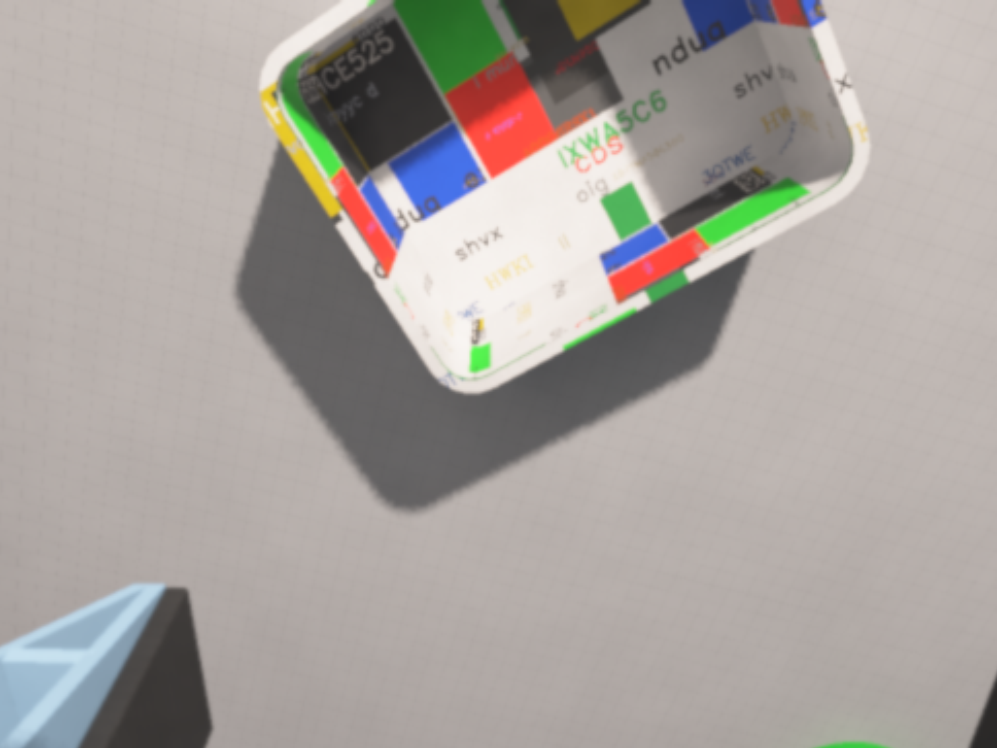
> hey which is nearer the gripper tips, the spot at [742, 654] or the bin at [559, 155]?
the bin at [559, 155]
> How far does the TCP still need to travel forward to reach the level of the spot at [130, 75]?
29.4cm
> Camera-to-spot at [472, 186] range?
34.8cm
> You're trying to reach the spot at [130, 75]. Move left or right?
left
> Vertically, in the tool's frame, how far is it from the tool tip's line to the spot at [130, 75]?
up by 2.3cm
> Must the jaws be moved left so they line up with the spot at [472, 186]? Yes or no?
yes
